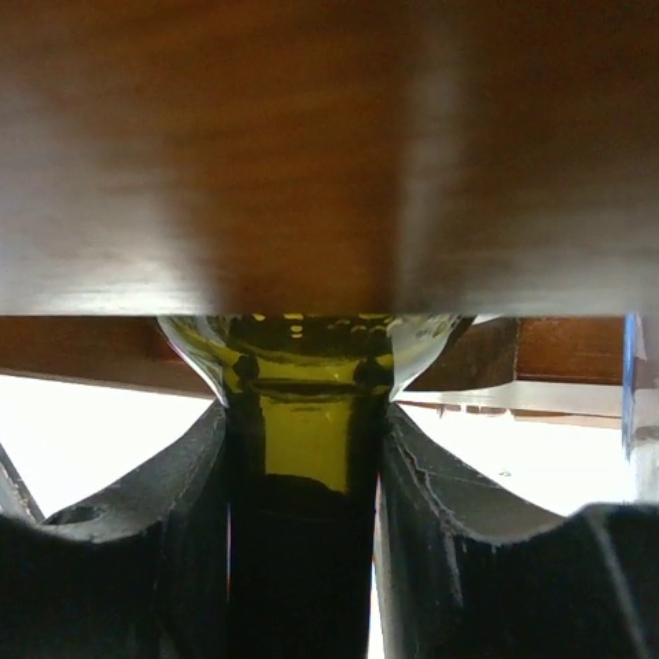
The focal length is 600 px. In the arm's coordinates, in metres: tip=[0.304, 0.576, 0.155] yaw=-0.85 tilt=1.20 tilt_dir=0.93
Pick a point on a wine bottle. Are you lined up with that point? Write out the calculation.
Wine bottle: at (305, 374)
Spot straight below the gripper: (306, 398)
Offset right in the picture ≈ 0.021 m
Offset up in the picture ≈ -0.002 m
Picture right, in the arm's axes = (cos(yaw), sin(yaw)) = (cos(-0.85), sin(-0.85)) = (0.660, -0.751)
Picture up, in the arm's axes = (-sin(yaw), cos(yaw)) = (0.751, 0.660)
Move = offset right * picture right + offset up * picture up = 0.021 * (0.660, -0.751) + (-0.002) * (0.751, 0.660) = (0.012, -0.017) m
New position = tip + move = (0.304, 0.576) + (0.012, -0.017) = (0.316, 0.559) m
Distance to move = sqrt(0.012^2 + (-0.017)^2) = 0.021 m
Lined up (within 0.02 m)? 0.021 >= 0.02, so no
